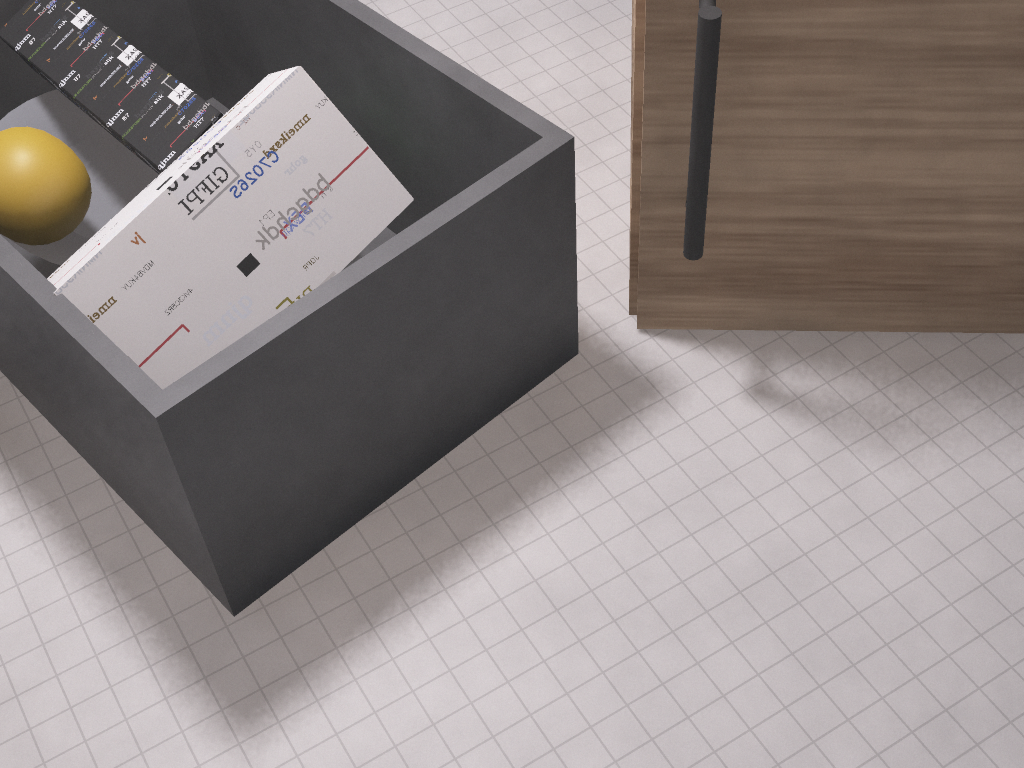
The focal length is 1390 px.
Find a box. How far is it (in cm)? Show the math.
Position in the image: (110, 80)
Opposite edges: (81, 109), (133, 47)
Span in pixels = sqrt((133 - 81)^2 + (109 - 47)^2) = 81 px
Real span: about 4.7 cm
Distance from the camera = focal length * real span / span in pixels = 1390 * 4.7 / 81 = 80.7 cm
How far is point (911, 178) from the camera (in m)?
0.748
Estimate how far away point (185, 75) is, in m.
0.993
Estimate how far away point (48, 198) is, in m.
0.742
